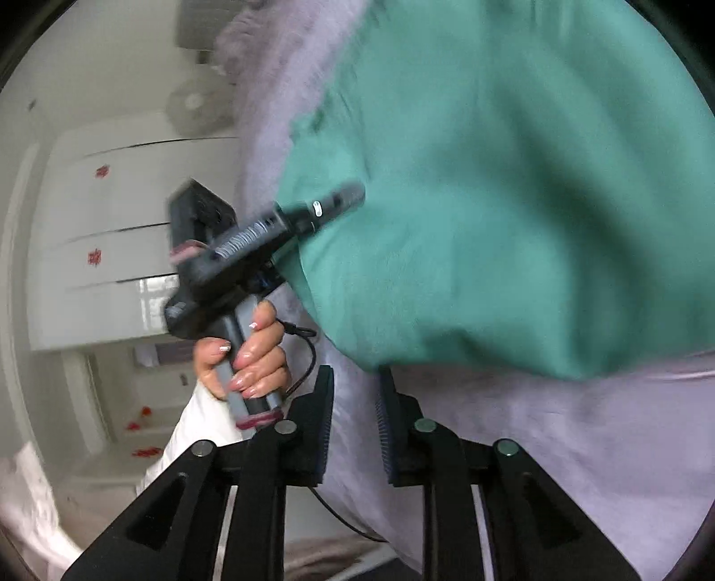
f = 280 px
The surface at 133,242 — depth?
1.36 m
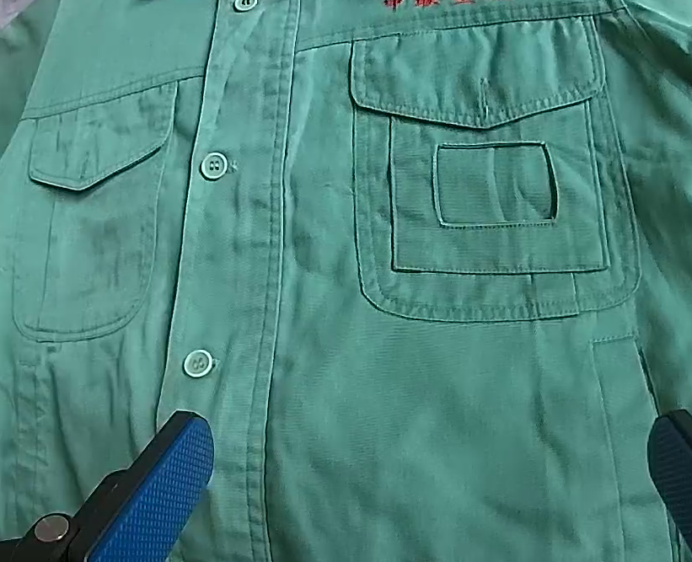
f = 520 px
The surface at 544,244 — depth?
0.22 m
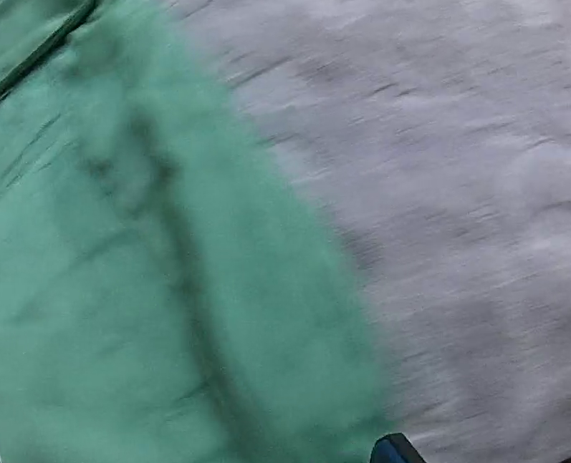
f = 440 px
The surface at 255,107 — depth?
0.20 m
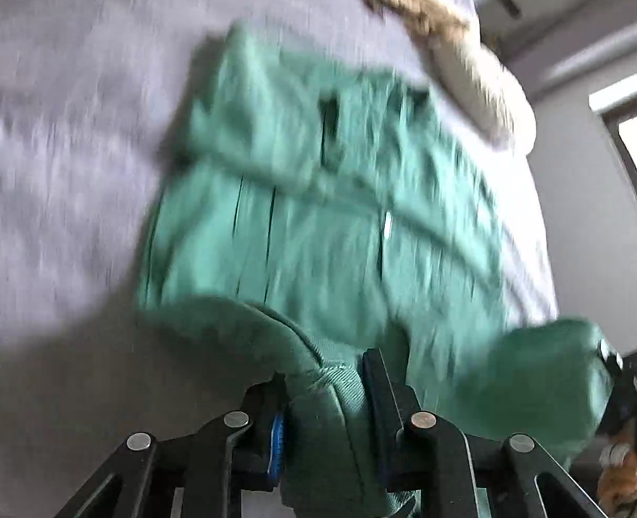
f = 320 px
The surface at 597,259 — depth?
1.14 m
